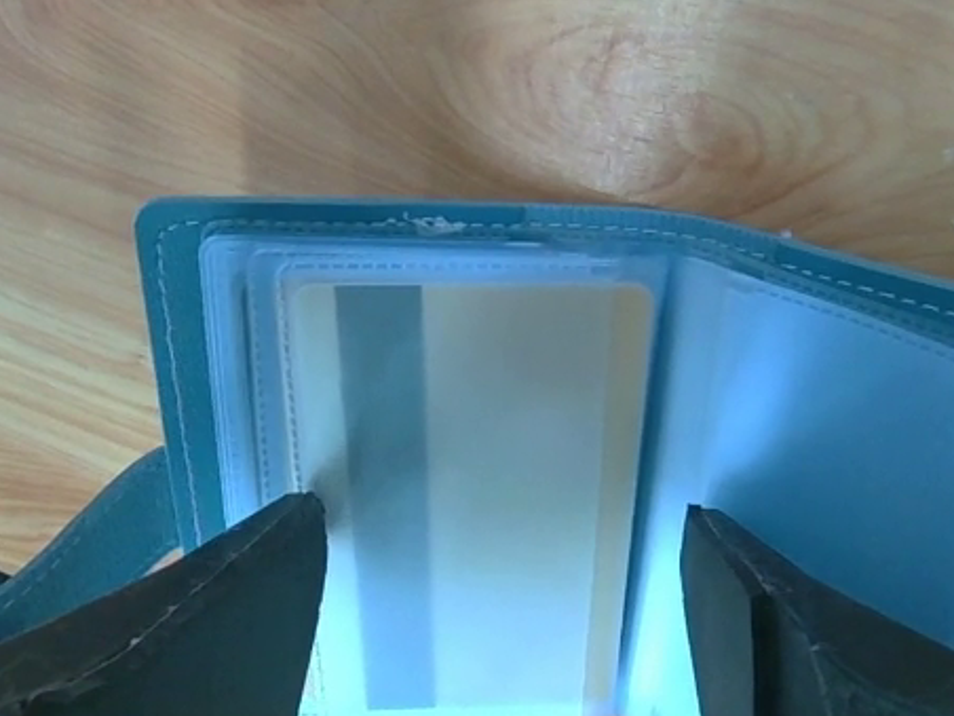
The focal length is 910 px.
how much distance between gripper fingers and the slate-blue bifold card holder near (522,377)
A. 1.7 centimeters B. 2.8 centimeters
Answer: B.
